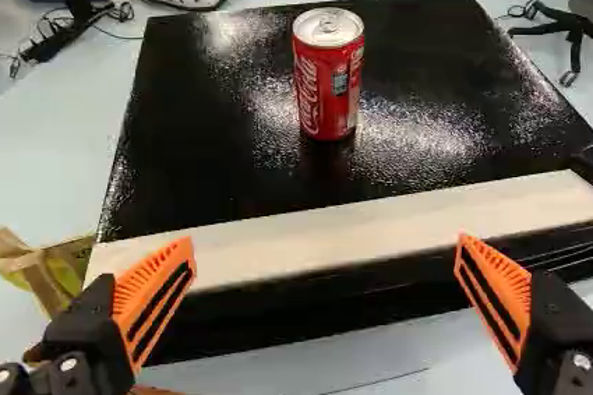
- Could you tell me the width of the red drink can in centimeters?
- about 5.5 cm
- How long is the red drink can in actual size in centimeters?
- about 11.4 cm
- Depth estimate for the pale strip, please. Give it in centimeters.
- about 26.9 cm
